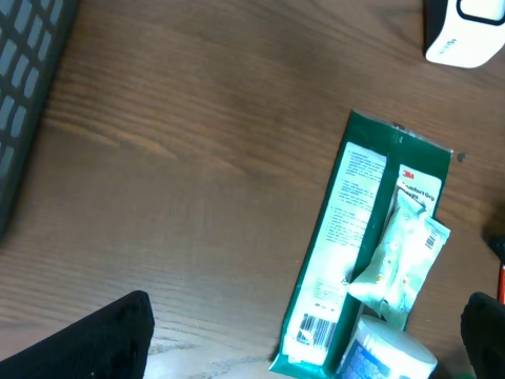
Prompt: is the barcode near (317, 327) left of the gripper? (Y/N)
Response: N

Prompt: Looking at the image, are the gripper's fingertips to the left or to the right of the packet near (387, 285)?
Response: left

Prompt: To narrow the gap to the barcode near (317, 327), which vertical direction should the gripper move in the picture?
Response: down

